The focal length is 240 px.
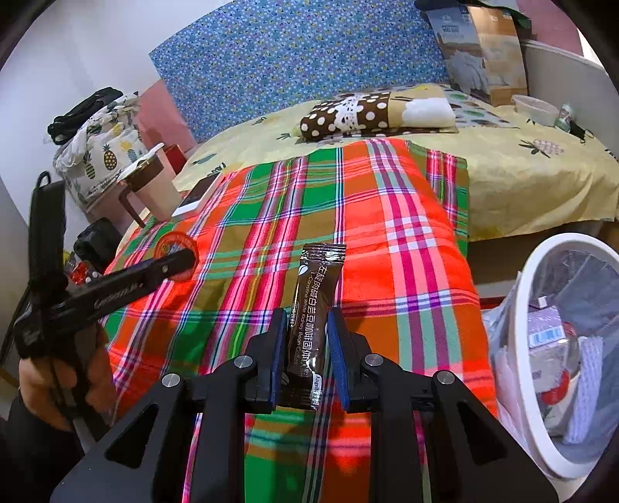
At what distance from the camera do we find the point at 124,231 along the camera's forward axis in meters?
1.017

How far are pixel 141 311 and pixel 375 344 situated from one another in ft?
0.934

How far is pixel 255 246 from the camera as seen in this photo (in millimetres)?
269

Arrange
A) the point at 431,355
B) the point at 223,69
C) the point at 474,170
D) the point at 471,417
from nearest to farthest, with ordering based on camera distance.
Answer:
the point at 471,417
the point at 431,355
the point at 474,170
the point at 223,69

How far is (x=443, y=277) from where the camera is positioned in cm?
16.2

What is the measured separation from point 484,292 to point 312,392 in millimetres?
756

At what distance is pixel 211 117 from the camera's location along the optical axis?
48.99 inches

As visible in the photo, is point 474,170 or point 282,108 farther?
point 282,108

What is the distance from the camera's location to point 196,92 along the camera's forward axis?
1.115 metres

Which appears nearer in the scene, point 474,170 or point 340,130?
point 474,170

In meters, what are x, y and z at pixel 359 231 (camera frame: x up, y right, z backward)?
(0.025, 0.055, -0.224)

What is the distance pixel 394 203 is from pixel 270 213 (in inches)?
6.19

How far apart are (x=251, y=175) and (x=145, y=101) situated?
1.529 m

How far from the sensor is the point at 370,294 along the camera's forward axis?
17.7 cm

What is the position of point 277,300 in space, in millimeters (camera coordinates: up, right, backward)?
(-37, -22, -206)

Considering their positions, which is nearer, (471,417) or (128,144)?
(471,417)

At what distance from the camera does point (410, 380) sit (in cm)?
6.7

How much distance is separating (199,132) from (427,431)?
5.584 feet

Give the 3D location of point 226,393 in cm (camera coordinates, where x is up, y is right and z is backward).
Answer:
(-4.1, -2.3, -6.1)

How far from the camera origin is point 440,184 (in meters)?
0.363

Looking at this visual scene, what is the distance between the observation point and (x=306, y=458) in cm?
10.7

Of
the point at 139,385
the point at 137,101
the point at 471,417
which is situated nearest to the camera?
the point at 471,417

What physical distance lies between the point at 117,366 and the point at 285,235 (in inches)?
10.49
